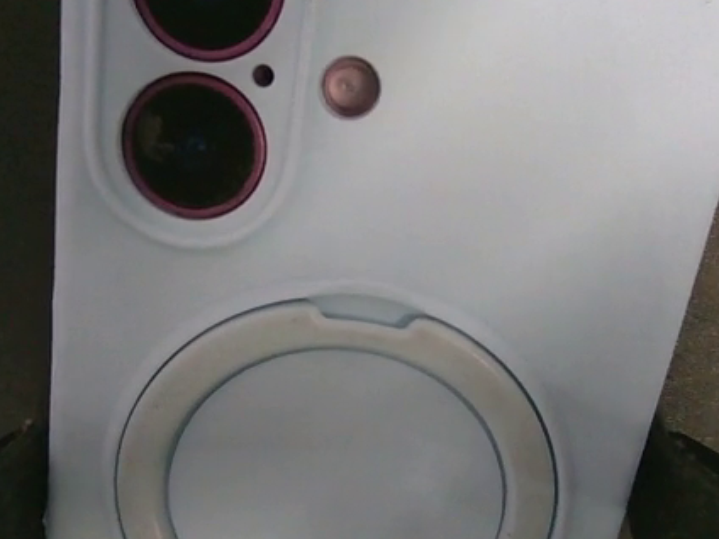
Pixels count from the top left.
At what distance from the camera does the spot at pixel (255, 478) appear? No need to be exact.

Roughly 9 cm

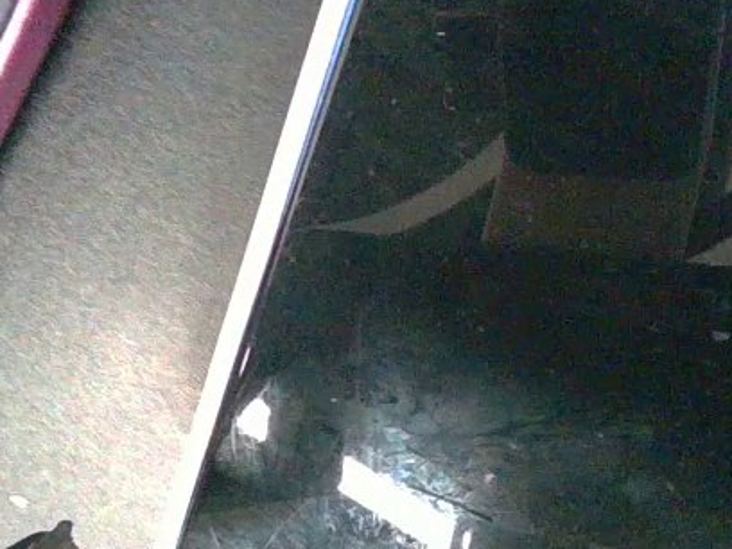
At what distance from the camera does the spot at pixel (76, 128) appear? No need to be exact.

Roughly 10 cm

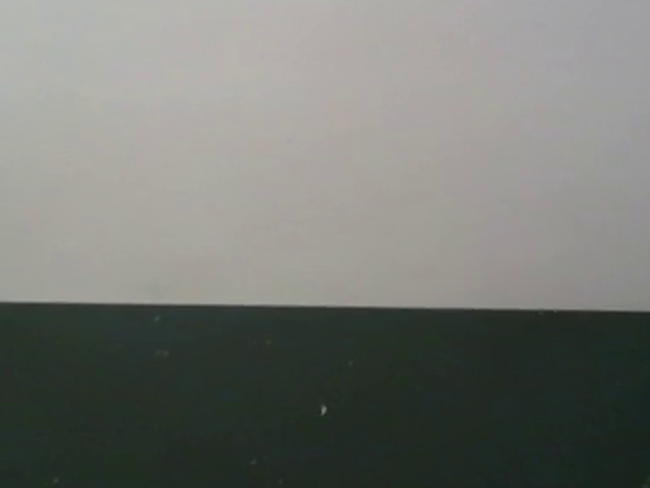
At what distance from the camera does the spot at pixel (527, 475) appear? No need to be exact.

Roughly 50 cm

